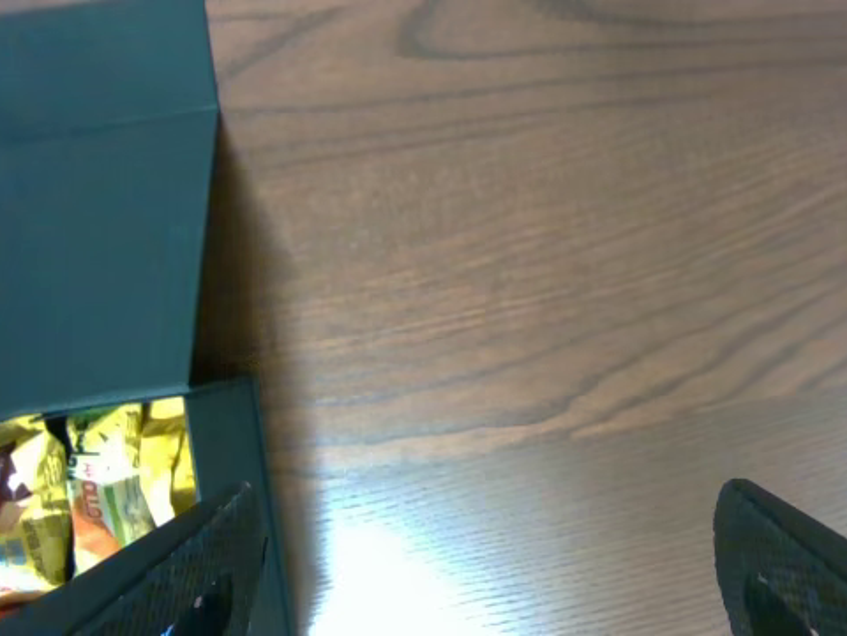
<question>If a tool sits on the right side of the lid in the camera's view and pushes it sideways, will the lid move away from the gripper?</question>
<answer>Yes</answer>
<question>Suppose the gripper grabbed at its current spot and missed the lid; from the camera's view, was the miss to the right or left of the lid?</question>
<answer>Right</answer>
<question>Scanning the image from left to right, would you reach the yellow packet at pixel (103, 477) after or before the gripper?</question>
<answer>Before</answer>
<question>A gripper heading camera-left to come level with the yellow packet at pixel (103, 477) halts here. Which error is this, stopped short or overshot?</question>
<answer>Stopped short</answer>
